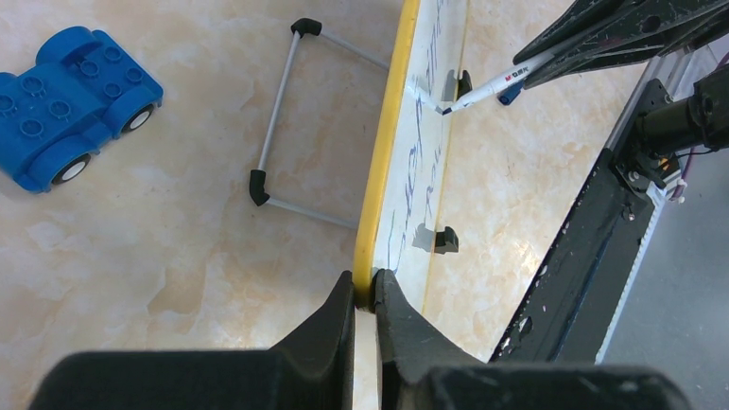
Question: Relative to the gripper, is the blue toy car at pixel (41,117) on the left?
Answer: yes

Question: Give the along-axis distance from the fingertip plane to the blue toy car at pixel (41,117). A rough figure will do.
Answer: 0.10 meters

